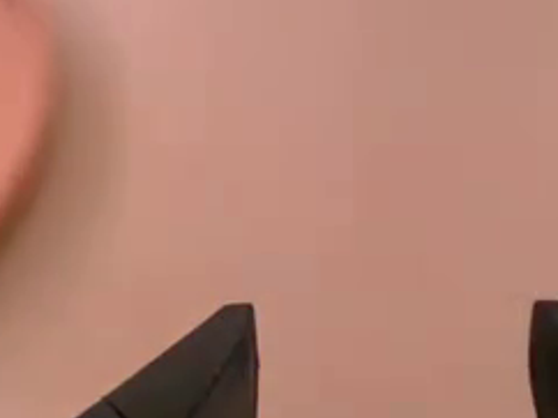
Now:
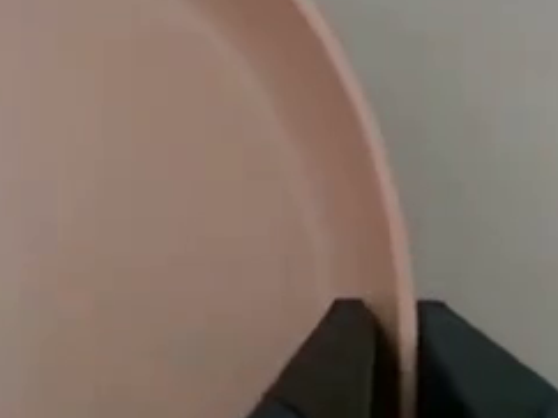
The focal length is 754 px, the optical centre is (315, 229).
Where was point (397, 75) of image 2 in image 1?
[310, 126]
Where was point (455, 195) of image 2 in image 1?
[332, 191]
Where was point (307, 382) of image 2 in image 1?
on the gripper
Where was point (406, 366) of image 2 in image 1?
on the gripper
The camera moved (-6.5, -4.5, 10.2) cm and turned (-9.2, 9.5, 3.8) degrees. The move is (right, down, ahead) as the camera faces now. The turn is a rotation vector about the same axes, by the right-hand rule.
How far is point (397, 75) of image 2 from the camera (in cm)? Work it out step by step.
In image 1: (310, 126)
Lens distortion: small
Corrected for the turn = (310, 126) rotated by (9.2, -9.5, -3.8) degrees = (170, 1)
Parallax in x = 170 - 397 = -227 px
Pixels from centre = 170 - 315 = -145 px
Depth = (focal length × move right - pixels from centre × move ahead) / parallax = (754 × (-6.5) - (-145) × 10.2) / (-227) = (-4901 - (-1479)) / (-227) = -3422 / (-227) = 15.1 cm
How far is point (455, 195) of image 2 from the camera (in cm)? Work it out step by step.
In image 1: (332, 191)
Lens distortion: small
Corrected for the turn = (332, 191) rotated by (9.2, -9.5, -3.8) degrees = (198, 69)
Parallax in x = 198 - 455 = -257 px
Pixels from centre = 198 - 315 = -117 px
Depth = (focal length × move right - pixels from centre × move ahead) / parallax = (754 × (-6.5) - (-117) × 10.2) / (-257) = (-4901 - (-1193.4)) / (-257) = -3707.6 / (-257) = 14.4 cm
